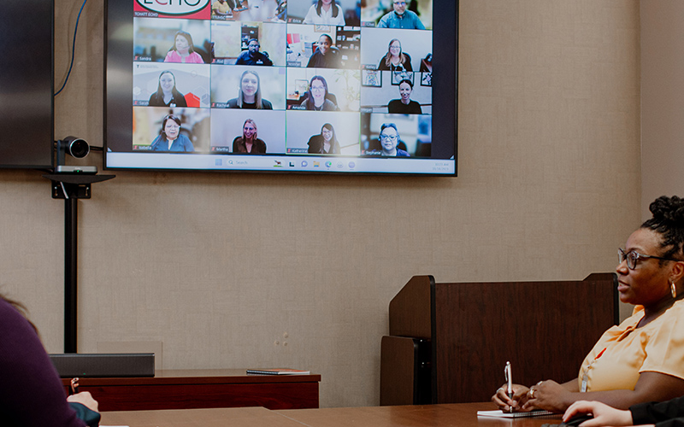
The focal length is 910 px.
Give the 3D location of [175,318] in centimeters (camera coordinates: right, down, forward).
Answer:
(-76, 48, 413)

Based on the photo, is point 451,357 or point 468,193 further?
point 468,193

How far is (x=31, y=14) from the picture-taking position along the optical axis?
402 cm

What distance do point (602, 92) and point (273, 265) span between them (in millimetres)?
1941

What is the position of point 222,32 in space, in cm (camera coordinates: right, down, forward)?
(-54, -83, 418)

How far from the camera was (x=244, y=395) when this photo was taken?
12.1ft

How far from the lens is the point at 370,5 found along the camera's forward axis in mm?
4328

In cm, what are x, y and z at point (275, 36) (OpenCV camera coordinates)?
(-31, -82, 423)

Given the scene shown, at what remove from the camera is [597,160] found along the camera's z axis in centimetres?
466

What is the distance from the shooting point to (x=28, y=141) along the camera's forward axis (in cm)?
398

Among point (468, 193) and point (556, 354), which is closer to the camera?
point (556, 354)

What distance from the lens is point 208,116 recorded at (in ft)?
13.6

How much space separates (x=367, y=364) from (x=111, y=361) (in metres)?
1.28

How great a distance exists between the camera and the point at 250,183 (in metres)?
4.25

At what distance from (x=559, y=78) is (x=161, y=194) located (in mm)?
2086

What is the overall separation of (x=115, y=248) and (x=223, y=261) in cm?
49

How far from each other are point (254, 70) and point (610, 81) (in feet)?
6.16

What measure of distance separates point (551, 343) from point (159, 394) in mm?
1625

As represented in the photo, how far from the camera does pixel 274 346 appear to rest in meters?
4.22

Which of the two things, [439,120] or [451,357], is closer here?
[451,357]

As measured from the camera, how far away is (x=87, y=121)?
4.12 meters
